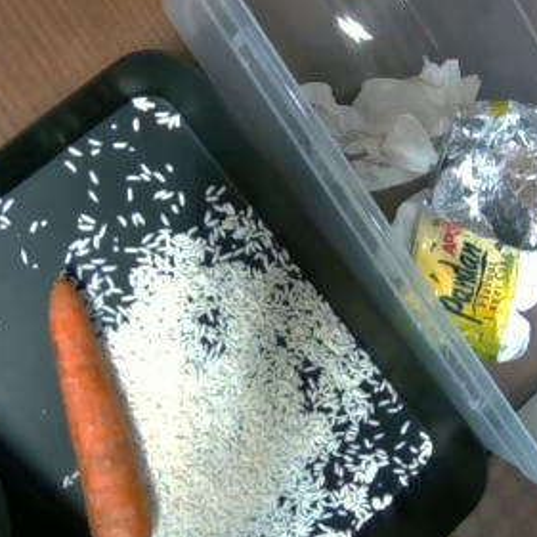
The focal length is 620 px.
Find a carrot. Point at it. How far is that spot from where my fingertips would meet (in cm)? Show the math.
Where the fingertips would meet: pixel (283, 498), depth ≈ 9.5 cm
Carrot: pixel (100, 427), depth ≈ 27.3 cm
Ahead = object depth - fingertip depth = 27.3 - 9.5 = 17.8 cm
Right of the fingertips ≈ -8.2 cm
Down from the fingertips ≈ 3.2 cm
Distance = √(ahead² + right² + down²) = √(17.8² + (-8.2)² + 3.2²) = 19.9 cm
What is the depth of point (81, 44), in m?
0.285
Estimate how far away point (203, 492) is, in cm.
30.9
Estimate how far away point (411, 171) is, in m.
0.281
